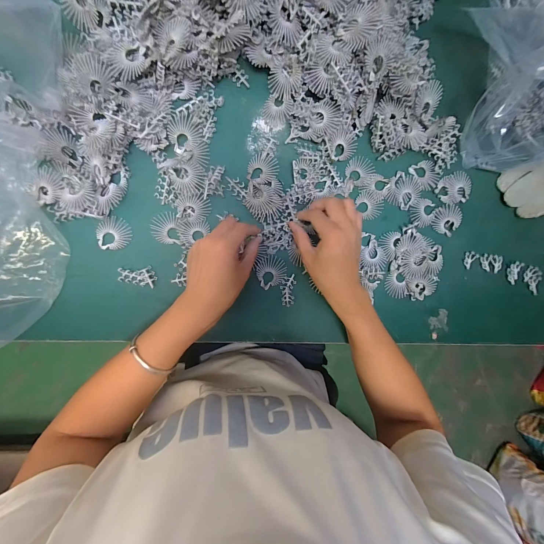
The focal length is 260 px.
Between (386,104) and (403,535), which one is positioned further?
(386,104)

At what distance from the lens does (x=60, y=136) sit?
29.7cm

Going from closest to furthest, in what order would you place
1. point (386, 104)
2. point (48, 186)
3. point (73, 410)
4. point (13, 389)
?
point (73, 410)
point (48, 186)
point (386, 104)
point (13, 389)

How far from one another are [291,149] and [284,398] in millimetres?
303

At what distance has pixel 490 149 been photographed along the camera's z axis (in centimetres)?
35.7

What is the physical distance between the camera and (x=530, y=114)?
0.353m

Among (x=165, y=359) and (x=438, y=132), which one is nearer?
(x=165, y=359)

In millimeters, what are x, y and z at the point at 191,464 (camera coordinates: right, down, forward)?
(-56, 135, 180)

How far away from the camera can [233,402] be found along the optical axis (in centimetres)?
23.3

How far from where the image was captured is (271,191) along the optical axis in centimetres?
33.3

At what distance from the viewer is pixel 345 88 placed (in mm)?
298

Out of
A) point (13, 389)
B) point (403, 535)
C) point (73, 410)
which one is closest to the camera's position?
point (403, 535)

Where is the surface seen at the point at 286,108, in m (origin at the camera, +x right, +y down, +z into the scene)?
(0.018, -0.206, 0.323)

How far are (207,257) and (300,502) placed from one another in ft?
0.694

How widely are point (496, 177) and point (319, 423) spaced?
425 mm

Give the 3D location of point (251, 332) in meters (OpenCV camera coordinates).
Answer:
(-0.028, 0.082, 0.350)

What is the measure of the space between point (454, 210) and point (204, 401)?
402 mm

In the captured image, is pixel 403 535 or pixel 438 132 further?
pixel 438 132

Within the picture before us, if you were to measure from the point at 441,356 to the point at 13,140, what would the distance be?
1480mm

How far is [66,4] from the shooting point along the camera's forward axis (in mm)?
289

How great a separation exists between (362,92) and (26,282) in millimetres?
474

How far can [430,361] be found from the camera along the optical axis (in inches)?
46.46

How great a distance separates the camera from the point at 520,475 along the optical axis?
3.879 feet
